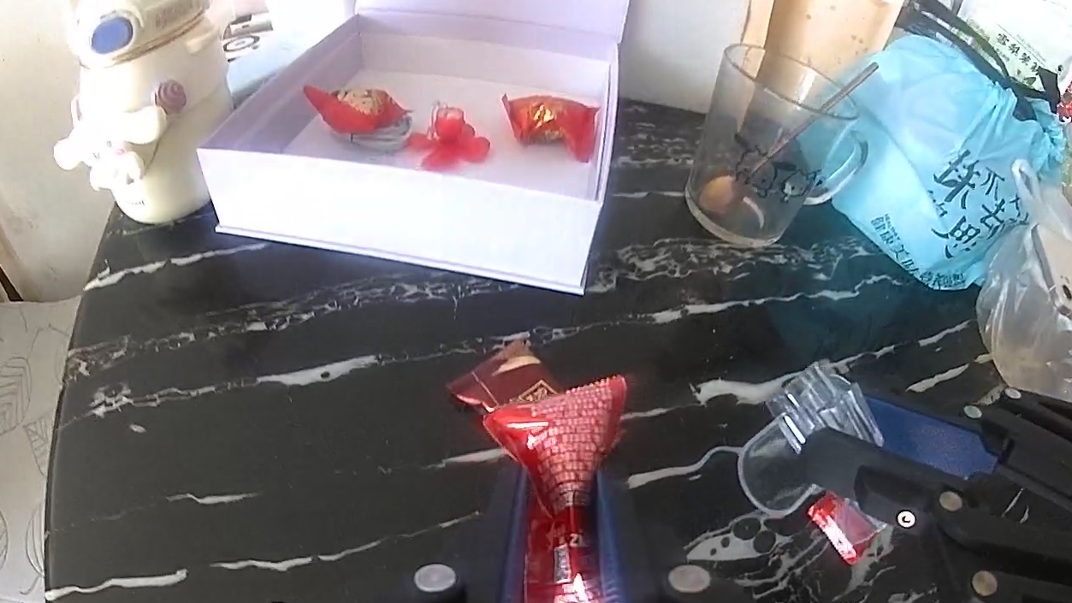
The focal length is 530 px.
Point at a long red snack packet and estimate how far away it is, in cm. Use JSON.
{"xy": [565, 477], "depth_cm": 11.2}
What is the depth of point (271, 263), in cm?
25.5
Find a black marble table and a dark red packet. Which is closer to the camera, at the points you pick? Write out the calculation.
Black marble table: at (279, 434), depth ≈ 20.0 cm
Dark red packet: at (505, 381), depth ≈ 23.2 cm
Compare the depths: 20.0 < 23.2
Answer: black marble table
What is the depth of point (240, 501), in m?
0.18
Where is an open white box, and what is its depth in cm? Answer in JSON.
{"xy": [427, 194], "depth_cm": 23.4}
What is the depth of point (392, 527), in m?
0.19
